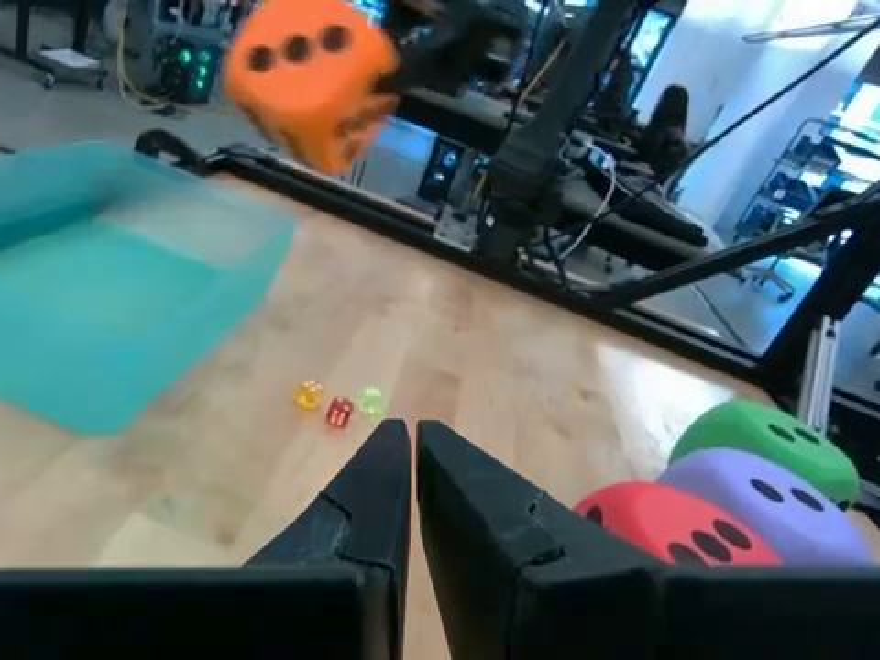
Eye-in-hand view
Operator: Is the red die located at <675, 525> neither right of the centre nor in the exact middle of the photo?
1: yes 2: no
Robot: 2: no
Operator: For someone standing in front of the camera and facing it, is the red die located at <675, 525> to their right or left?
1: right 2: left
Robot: 2: left
